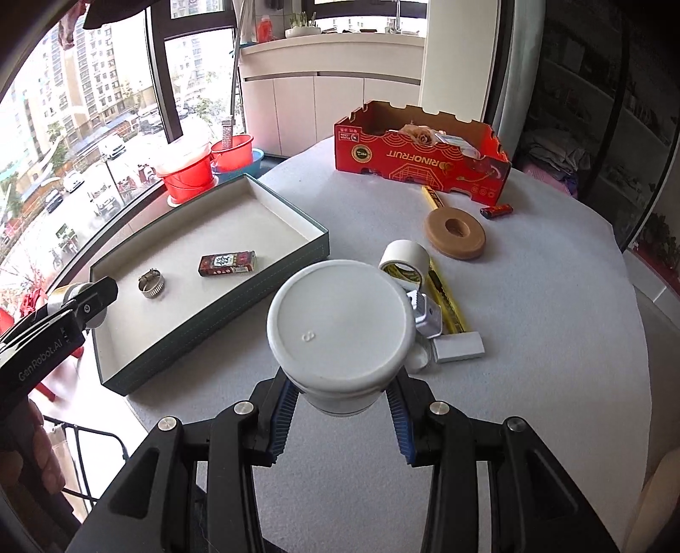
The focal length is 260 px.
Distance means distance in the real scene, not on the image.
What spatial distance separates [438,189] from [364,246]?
0.20 metres

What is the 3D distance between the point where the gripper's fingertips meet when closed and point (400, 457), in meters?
0.11

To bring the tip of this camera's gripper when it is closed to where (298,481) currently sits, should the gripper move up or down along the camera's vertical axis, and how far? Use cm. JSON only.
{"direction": "down", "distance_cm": 10.7}

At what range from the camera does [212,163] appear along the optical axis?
127.0cm

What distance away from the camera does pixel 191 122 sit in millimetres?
1206

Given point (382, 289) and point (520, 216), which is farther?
point (520, 216)

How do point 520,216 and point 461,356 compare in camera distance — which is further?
point 520,216

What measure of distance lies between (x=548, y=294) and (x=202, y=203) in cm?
50.0

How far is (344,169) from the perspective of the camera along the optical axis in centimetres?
42.7

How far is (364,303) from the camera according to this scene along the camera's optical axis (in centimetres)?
6.9

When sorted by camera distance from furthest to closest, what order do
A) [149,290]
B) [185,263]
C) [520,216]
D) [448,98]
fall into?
[448,98] > [520,216] > [185,263] > [149,290]

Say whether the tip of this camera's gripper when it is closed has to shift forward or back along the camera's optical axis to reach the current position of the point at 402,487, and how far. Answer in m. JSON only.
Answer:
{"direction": "forward", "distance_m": 0.025}

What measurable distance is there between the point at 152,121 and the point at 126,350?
1577 mm

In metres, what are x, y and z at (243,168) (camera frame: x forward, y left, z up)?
(1.377, 0.601, 0.737)

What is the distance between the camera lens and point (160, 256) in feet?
0.96

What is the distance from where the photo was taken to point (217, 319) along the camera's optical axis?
9.03 inches

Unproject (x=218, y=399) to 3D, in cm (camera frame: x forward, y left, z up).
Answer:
(19.6, 10.8, -9.4)

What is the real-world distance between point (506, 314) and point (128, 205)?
1747 millimetres

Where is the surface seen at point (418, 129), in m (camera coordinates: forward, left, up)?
(0.437, -0.152, 0.324)

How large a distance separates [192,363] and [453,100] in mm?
1108

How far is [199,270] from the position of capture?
0.26 meters

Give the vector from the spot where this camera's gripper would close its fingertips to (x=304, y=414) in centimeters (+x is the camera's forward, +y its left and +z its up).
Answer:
(6.4, 3.2, -6.2)

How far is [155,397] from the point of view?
188 mm

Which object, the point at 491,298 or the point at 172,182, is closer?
the point at 491,298

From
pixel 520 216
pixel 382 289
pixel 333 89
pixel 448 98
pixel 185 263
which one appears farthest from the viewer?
pixel 333 89

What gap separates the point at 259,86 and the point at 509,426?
1771 millimetres

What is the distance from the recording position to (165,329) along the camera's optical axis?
0.23m
